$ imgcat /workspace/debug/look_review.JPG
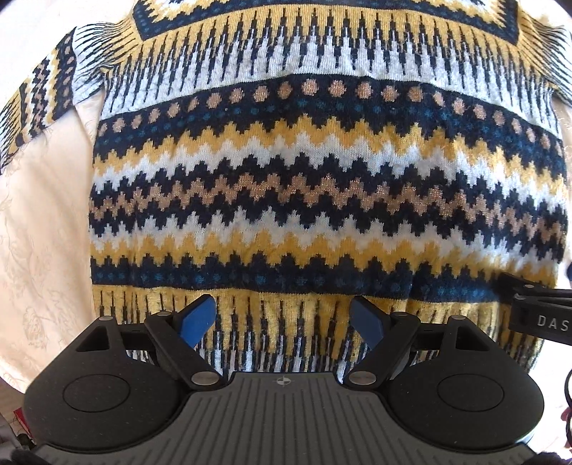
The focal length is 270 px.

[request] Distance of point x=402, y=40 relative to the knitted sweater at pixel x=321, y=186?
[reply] 13.2cm.
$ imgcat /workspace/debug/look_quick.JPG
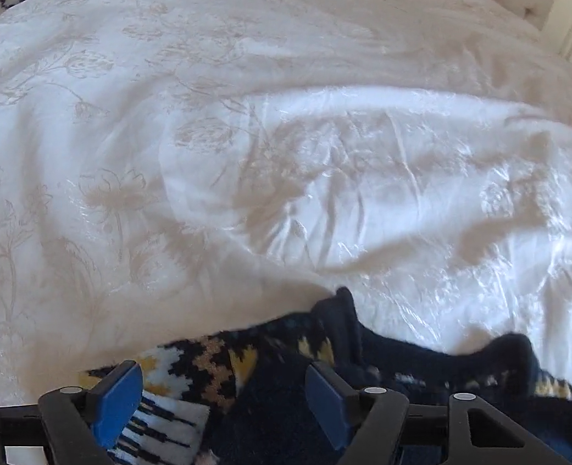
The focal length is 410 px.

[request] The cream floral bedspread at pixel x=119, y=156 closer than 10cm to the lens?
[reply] No.
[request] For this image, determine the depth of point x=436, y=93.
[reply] 56.1cm.
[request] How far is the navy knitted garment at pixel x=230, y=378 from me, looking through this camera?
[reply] 21.1cm.
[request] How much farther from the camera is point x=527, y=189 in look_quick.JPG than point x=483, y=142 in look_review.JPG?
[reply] 31.1cm.
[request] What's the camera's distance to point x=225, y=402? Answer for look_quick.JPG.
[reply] 20.2cm.
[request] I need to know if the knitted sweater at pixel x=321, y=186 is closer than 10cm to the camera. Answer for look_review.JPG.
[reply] No.
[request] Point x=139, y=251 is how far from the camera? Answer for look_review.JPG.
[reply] 16.8cm.
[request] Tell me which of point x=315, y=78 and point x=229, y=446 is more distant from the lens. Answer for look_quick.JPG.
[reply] Point x=315, y=78.
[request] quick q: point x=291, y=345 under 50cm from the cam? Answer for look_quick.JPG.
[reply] Yes.
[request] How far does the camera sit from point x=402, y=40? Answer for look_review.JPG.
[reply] 13.9cm.
